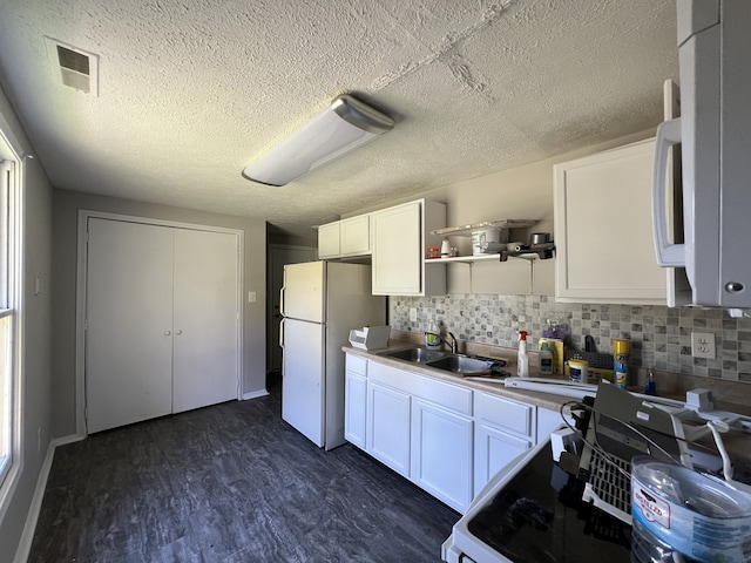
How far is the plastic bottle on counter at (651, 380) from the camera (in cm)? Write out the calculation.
Endpoints: (650, 369), (650, 395)
Actual size: about 12.8 cm
Apparent size = 395 - 369 = 26 px
Focal length: about 320 px
Distance = focal length * actual size / apparent size = 320 * 12.8 / 26 = 157.5 cm
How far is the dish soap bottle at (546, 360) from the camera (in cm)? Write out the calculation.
Endpoints: (546, 342), (546, 374)
Actual size: about 19.3 cm
Apparent size = 374 - 342 = 32 px
Distance = focal length * actual size / apparent size = 320 * 19.3 / 32 = 193.0 cm
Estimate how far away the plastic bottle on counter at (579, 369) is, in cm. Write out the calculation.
Endpoints: (578, 359), (578, 382)
Actual size: about 12.3 cm
Apparent size = 382 - 359 = 23 px
Distance = focal length * actual size / apparent size = 320 * 12.3 / 23 = 171.1 cm
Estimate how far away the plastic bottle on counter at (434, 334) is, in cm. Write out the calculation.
Endpoints: (431, 320), (434, 348)
Actual size: about 22.5 cm
Apparent size = sqrt((434 - 431)^2 + (348 - 320)^2) = 28 px
Distance = focal length * actual size / apparent size = 320 * 22.5 / 28 = 257.1 cm
